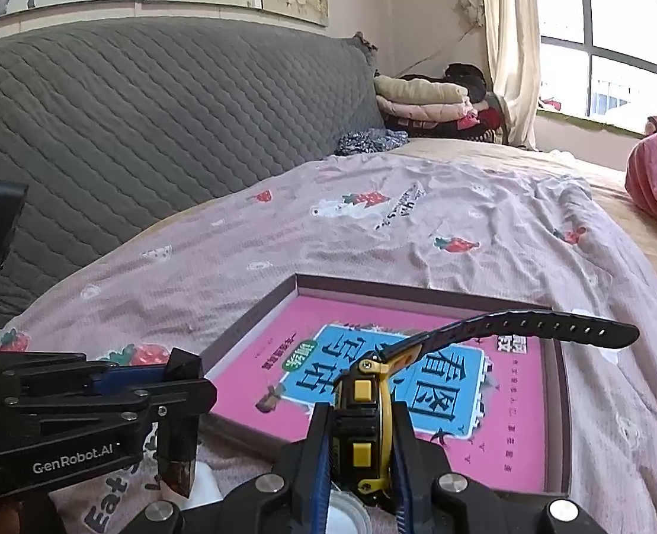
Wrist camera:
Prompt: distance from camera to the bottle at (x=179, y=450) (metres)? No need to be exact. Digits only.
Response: 0.17

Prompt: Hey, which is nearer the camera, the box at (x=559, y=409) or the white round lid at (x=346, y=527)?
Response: white round lid

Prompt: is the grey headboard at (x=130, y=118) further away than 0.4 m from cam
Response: Yes.

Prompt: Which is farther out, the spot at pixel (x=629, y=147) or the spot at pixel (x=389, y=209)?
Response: spot at pixel (x=629, y=147)

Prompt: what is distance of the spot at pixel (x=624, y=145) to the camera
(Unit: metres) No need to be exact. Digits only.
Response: 2.02

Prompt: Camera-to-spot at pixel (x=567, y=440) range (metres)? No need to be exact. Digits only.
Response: 0.18

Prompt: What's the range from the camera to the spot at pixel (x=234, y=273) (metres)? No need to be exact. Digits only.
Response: 0.52

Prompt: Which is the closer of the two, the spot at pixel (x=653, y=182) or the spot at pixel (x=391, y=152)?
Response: spot at pixel (x=653, y=182)

